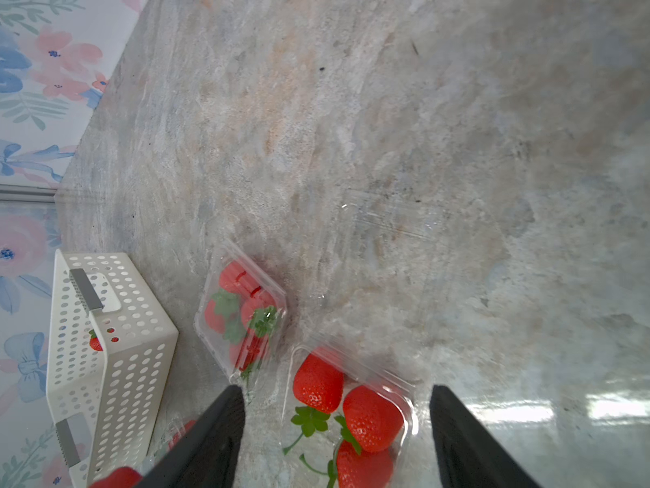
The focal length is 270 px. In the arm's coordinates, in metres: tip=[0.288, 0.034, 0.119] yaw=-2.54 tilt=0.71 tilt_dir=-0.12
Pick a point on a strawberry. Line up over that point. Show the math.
Strawberry: at (373, 415)
Where the gripper would land: (430, 320)
Error right in the image ≈ -0.029 m
Error up in the image ≈ -0.056 m
Image right, in the arm's axes = (cos(yaw), sin(yaw)) = (cos(-2.54), sin(-2.54)) = (-0.824, -0.566)
Image up, in the arm's axes = (-sin(yaw), cos(yaw)) = (0.566, -0.824)
Move = error right · image right + error up · image up = -0.029 · (-0.824, -0.566) + (-0.056) · (0.566, -0.824) = (-0.008, 0.063) m
Goal = tip + move = (0.288, 0.034) + (-0.008, 0.063) = (0.280, 0.097) m
Length of the move = √((-0.008)² + 0.063²) = 0.064 m
Lined up already (within 0.02 m)? 0.064 ≥ 0.02, so no
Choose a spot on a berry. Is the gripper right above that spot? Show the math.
Berry: at (365, 470)
Where the gripper would land: (430, 320)
Error right in the image ≈ -0.037 m
Error up in the image ≈ -0.098 m
Image right, in the arm's axes = (cos(yaw), sin(yaw)) = (cos(-2.54), sin(-2.54)) = (-0.824, -0.566)
Image up, in the arm's axes = (-sin(yaw), cos(yaw)) = (0.566, -0.824)
Move = error right · image right + error up · image up = -0.037 · (-0.824, -0.566) + (-0.098) · (0.566, -0.824) = (-0.025, 0.102) m
Goal = tip + move = (0.288, 0.034) + (-0.025, 0.102) = (0.263, 0.136) m
Length of the move = √((-0.025)² + 0.102²) = 0.105 m
Lined up (within 0.02 m)? 0.105 ≥ 0.02, so no
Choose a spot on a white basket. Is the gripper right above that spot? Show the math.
White basket: at (108, 385)
Where the gripper would land: (430, 320)
Error right in the image ≈ -0.343 m
Error up in the image ≈ -0.106 m
Image right, in the arm's axes = (cos(yaw), sin(yaw)) = (cos(-2.54), sin(-2.54)) = (-0.824, -0.566)
Image up, in the arm's axes = (-sin(yaw), cos(yaw)) = (0.566, -0.824)
Move = error right · image right + error up · image up = -0.343 · (-0.824, -0.566) + (-0.106) · (0.566, -0.824) = (0.223, 0.281) m
Goal = tip + move = (0.288, 0.034) + (0.223, 0.281) = (0.511, 0.315) m
Length of the move = √(0.223² + 0.281²) = 0.359 m
Lined up (within 0.02 m)? 0.359 ≥ 0.02, so no
